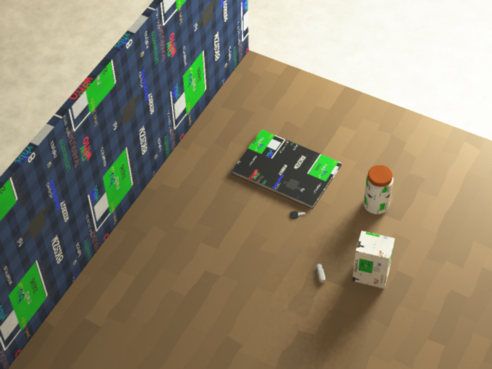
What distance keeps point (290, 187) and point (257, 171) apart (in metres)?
0.101

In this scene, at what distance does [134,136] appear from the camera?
8.466 feet

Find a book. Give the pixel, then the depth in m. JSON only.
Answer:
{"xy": [287, 168], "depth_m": 2.748}

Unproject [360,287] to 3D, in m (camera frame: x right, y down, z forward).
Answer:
(0.275, 0.248, 2.535)

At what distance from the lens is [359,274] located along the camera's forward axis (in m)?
2.516

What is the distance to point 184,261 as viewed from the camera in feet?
8.496

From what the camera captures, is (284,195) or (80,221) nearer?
(80,221)

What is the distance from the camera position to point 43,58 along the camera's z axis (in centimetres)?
404.8

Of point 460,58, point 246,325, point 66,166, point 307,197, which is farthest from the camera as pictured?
point 460,58

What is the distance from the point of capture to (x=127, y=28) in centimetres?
414.3

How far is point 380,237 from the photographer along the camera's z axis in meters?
2.466

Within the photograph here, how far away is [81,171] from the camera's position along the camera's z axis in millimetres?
2391

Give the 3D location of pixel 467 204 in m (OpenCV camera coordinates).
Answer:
(0.566, 0.052, 2.682)

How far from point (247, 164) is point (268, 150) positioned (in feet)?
0.242

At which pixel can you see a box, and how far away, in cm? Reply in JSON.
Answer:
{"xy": [373, 259], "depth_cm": 245.0}

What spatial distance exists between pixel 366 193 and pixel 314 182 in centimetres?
15.6

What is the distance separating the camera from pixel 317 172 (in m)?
2.738

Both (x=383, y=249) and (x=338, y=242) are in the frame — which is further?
(x=338, y=242)

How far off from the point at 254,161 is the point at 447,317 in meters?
0.652
